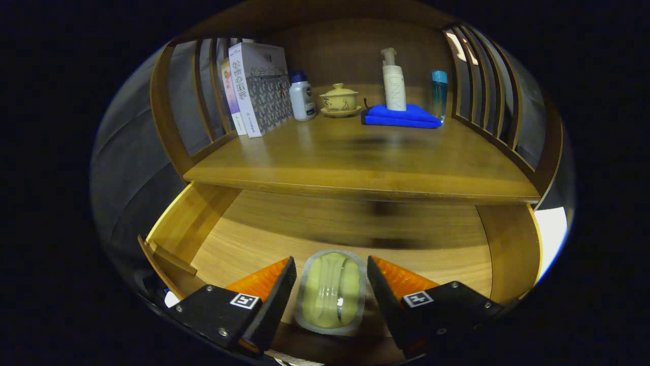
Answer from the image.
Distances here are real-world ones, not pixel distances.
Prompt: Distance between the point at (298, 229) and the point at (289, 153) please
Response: 5.2 in

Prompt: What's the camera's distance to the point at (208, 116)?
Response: 9.2 in

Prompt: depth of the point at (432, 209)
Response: 9.6 in

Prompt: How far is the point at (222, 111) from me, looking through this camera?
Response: 10.3 in

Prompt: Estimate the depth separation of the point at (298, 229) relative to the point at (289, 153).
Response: 2.0 in

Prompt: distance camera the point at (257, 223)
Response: 10.5 in

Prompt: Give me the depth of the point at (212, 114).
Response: 9.6 in

